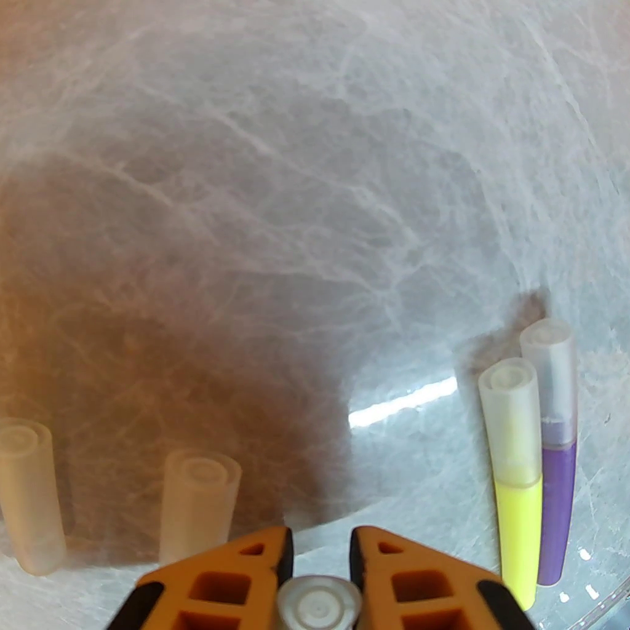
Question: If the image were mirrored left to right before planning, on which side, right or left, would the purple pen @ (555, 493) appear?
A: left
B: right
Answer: A: left

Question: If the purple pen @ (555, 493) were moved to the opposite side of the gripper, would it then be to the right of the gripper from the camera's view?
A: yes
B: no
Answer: B: no

